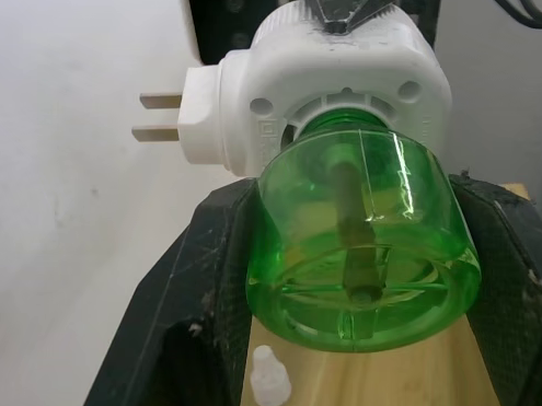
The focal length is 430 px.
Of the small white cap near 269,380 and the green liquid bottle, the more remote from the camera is the small white cap.
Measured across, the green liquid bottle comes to 3.9 centimeters.
